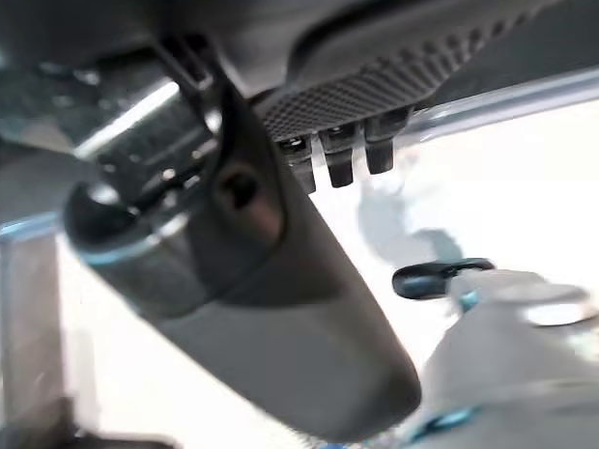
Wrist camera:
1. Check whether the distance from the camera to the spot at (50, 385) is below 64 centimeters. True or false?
true
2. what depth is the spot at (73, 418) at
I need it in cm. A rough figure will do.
43 centimeters
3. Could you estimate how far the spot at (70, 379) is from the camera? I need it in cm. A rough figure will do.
43 centimeters
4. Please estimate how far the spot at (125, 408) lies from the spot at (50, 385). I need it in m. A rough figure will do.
0.10 meters
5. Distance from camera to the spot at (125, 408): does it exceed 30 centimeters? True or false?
true
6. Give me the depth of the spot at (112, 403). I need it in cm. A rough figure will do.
44 centimeters
